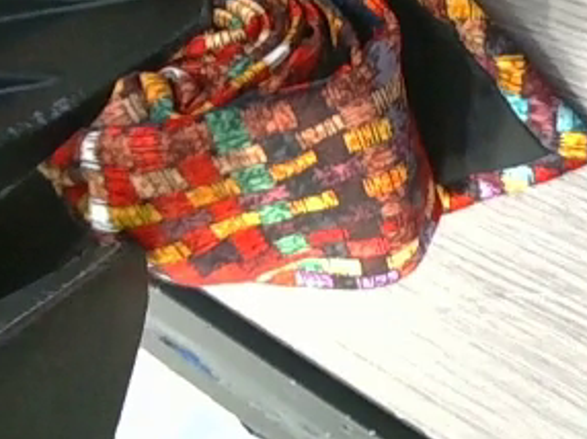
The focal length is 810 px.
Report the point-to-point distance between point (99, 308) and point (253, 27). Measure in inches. 2.4 in
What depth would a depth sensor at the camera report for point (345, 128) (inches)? 5.5 in
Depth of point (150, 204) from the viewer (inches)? 6.0 in
